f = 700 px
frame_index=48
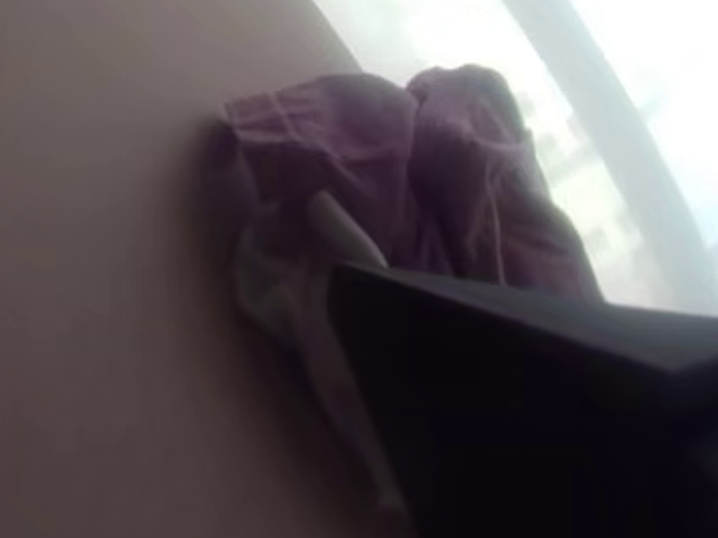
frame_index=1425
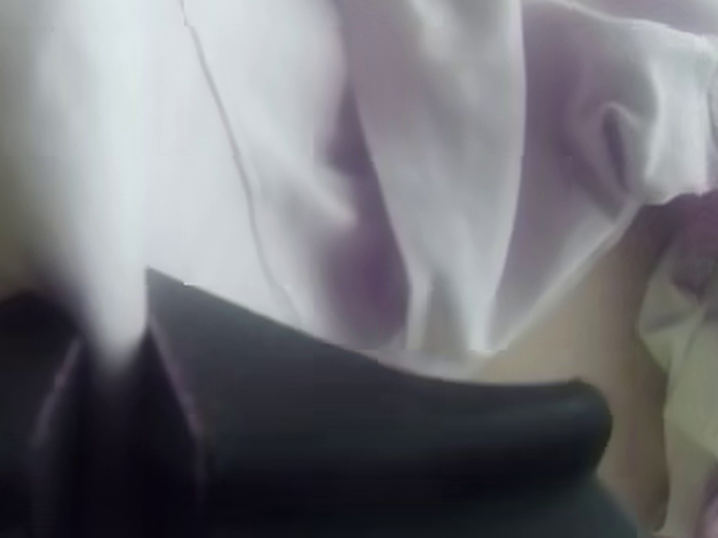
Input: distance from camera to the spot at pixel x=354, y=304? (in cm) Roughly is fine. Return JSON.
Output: {"estimate_cm": 21}
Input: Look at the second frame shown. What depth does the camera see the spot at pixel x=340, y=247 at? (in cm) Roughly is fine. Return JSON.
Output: {"estimate_cm": 20}
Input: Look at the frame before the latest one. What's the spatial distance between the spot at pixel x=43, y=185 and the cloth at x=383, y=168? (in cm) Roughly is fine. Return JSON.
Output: {"estimate_cm": 13}
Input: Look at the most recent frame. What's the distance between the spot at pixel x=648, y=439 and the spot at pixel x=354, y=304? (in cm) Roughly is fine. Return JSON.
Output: {"estimate_cm": 18}
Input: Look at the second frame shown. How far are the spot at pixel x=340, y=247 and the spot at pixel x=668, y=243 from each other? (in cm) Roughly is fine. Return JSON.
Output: {"estimate_cm": 17}
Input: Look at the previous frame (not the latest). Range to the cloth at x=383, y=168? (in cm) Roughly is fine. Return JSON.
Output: {"estimate_cm": 27}
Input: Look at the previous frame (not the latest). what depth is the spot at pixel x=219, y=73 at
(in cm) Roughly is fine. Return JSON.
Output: {"estimate_cm": 32}
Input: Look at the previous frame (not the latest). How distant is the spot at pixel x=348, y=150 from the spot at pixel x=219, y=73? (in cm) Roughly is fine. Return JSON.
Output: {"estimate_cm": 9}
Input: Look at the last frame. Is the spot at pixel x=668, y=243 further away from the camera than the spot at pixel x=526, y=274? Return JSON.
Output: {"estimate": true}
